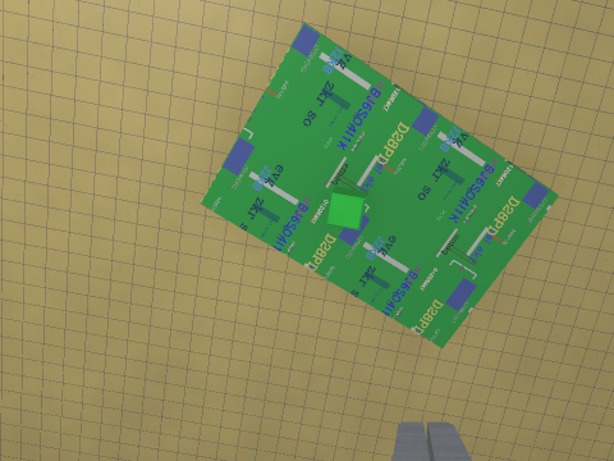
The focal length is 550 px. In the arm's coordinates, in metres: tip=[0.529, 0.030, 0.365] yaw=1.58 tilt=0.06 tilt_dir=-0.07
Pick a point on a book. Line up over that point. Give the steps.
Book: at (406, 174)
Going straight down, the gripper lands at: (391, 171)
Error right in the picture ≈ 0.010 m
Error up in the picture ≈ -0.002 m
Picture right, in the arm's axes = (cos(yaw), sin(yaw)) = (cos(1.58), sin(1.58)) = (-0.009, 1.000)
Picture up, in the arm's axes = (-sin(yaw), cos(yaw)) = (-1.000, -0.009)
Move = error right · picture right + error up · picture up = 0.010 · (-0.009, 1.000) + (-0.002) · (-1.000, -0.009) = (0.002, 0.010) m
New position = tip + move = (0.529, 0.030) + (0.002, 0.010) = (0.531, 0.040) m
Distance to move = √(0.002² + 0.010²) = 0.010 m
Lined up to begin with (within 0.02 m)? 0.010 < 0.02, so yes
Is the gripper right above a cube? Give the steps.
Cube: at (346, 208)
Going straight down, the gripper lands at: (391, 171)
Error right in the picture ≈ -0.030 m
Error up in the picture ≈ -0.021 m
Picture right, in the arm's axes = (cos(yaw), sin(yaw)) = (cos(1.58), sin(1.58)) = (-0.009, 1.000)
Picture up, in the arm's axes = (-sin(yaw), cos(yaw)) = (-1.000, -0.009)
Move = error right · picture right + error up · picture up = -0.030 · (-0.009, 1.000) + (-0.021) · (-1.000, -0.009) = (0.021, -0.030) m
New position = tip + move = (0.529, 0.030) + (0.021, -0.030) = (0.550, 0.000) m
Distance to move = √(0.021² + (-0.030)²) = 0.037 m
Lined up (within 0.02 m)? 0.037 ≥ 0.02, so no
